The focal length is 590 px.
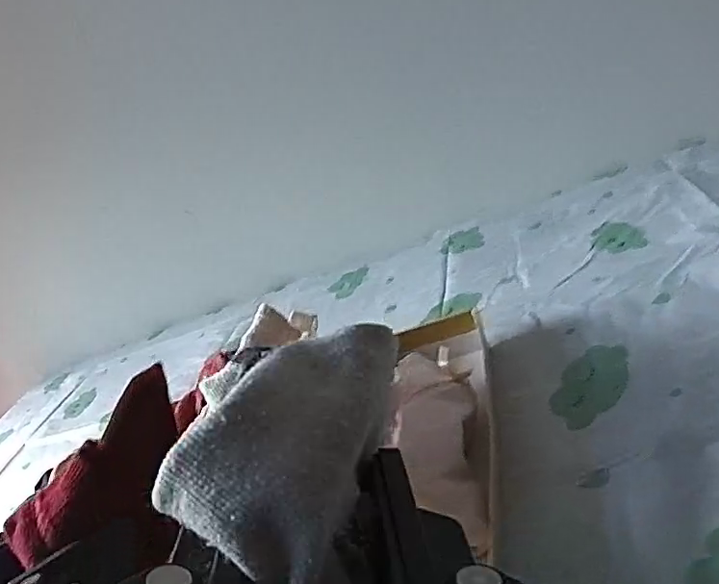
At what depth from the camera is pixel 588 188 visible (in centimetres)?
55.9

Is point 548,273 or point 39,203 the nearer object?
point 548,273

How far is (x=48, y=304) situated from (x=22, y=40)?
0.370 metres

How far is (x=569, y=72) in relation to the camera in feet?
1.763

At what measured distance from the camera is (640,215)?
1.499ft

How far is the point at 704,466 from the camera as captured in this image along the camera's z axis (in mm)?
215

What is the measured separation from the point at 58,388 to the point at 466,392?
0.612 metres

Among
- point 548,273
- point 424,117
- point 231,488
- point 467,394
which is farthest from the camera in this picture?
point 424,117

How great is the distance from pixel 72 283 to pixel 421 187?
0.479m

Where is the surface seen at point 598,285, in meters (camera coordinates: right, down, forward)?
(0.166, -0.006, 0.388)

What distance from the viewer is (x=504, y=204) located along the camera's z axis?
1.994 feet

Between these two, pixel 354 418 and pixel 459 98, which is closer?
pixel 354 418

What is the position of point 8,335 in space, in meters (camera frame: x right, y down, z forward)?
(-0.540, 0.064, 0.799)

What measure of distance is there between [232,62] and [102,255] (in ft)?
1.004

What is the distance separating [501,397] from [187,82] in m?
0.480

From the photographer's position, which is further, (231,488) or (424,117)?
(424,117)

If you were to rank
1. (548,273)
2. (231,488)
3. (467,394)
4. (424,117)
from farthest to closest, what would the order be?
(424,117) > (548,273) > (467,394) > (231,488)

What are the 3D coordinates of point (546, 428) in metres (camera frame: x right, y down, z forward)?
(0.096, 0.069, 0.288)

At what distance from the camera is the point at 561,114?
55.7 centimetres

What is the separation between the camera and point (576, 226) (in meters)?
0.493

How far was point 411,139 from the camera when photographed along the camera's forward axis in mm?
595

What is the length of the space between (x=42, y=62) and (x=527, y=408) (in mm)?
659

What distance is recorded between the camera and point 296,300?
0.632m
